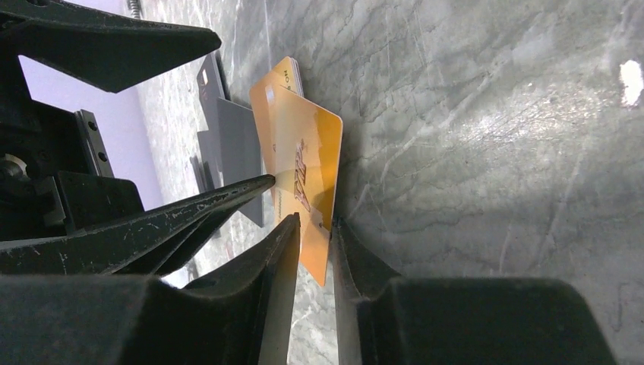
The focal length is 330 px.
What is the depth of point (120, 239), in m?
0.130
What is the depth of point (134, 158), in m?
0.775
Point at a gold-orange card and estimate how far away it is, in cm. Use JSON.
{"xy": [307, 127], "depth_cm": 14.4}
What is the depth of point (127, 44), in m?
0.169
